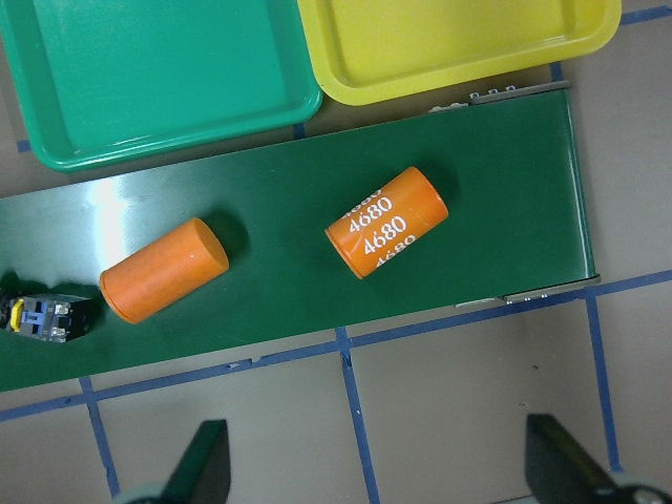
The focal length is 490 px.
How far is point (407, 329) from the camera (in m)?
0.454
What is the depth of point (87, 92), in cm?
42.7
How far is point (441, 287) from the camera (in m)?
0.382
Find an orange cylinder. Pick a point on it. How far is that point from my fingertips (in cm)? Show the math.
Where the fingertips would meet: pixel (374, 427), depth ≈ 16.0 cm
Orange cylinder: pixel (187, 256), depth ≈ 35.2 cm
Ahead = object depth - fingertip depth = 35.2 - 16.0 = 19.2 cm
Right of the fingertips ≈ -12.0 cm
Down from the fingertips ≈ -5.4 cm
Total distance = √(ahead² + right² + down²) = √(19.2² + (-12.0)² + (-5.4)²) = 23.3 cm
